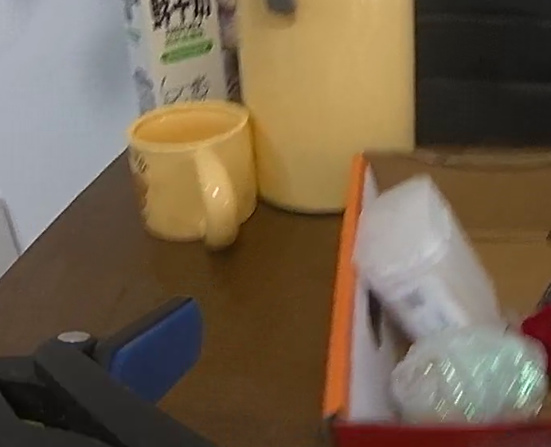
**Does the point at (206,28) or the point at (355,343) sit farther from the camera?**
the point at (206,28)

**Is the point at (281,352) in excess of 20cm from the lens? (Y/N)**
Y

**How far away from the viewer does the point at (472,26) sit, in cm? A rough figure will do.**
50cm

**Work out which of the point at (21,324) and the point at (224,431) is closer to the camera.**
the point at (224,431)

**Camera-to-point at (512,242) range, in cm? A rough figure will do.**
40cm

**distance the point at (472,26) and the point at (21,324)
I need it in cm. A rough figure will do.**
45cm

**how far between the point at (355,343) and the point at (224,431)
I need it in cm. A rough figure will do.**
9cm

